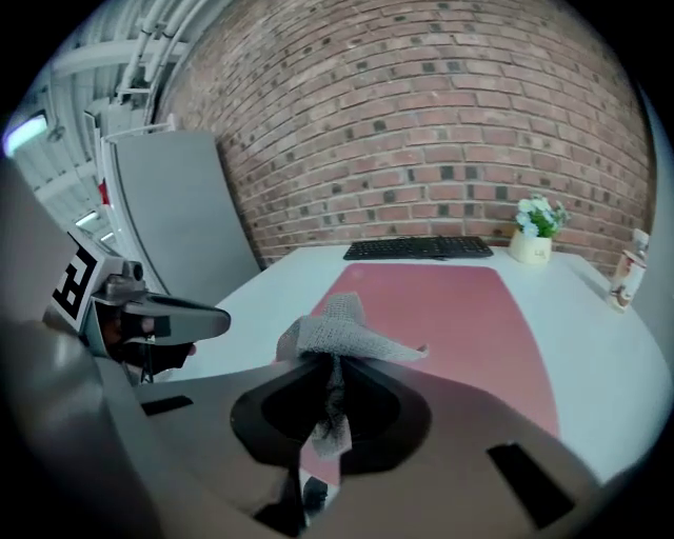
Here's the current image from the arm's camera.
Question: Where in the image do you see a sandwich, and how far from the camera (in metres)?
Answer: This photo doesn't show any sandwich.

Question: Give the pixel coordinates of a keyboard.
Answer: <417, 248>

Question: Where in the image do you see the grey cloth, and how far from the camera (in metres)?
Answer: <337, 333>, 0.100 metres

